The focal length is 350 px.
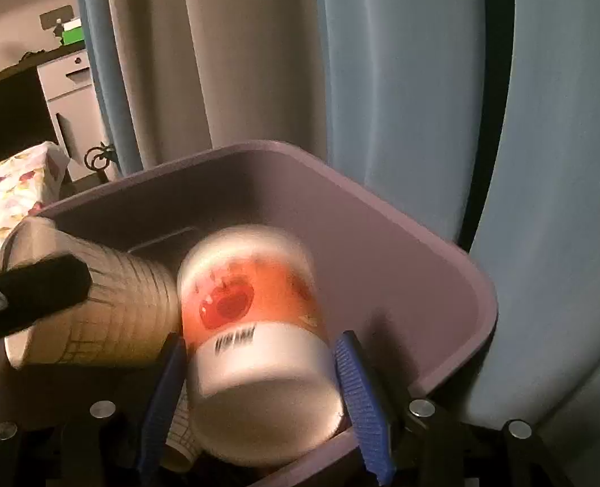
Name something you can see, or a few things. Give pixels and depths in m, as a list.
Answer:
- purple trash bin (444, 261): 0.172 m
- orange-and-white cup (257, 340): 0.098 m

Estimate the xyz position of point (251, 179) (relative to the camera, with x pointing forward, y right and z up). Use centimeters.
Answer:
(29.0, -4.0, 5.5)

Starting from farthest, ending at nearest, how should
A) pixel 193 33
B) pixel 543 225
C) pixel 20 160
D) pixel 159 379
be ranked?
1. pixel 20 160
2. pixel 193 33
3. pixel 543 225
4. pixel 159 379

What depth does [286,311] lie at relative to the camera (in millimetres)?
106

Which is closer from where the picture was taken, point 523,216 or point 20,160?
point 523,216

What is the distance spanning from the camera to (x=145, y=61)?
12.49 inches

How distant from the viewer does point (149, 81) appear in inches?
13.10

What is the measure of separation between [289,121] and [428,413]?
0.264 meters

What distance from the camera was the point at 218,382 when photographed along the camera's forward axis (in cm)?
9.0

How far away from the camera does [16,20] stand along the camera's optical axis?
3.334ft

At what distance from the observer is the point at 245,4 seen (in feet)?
0.739

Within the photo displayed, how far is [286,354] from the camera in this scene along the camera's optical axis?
3.80 inches

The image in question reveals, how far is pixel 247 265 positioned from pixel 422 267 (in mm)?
113

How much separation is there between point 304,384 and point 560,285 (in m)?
0.099

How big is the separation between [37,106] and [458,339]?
147.4 centimetres

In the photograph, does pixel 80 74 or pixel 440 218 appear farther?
pixel 80 74

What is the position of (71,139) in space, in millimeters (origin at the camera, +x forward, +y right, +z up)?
(1098, -870, 418)

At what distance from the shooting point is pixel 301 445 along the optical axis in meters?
0.105
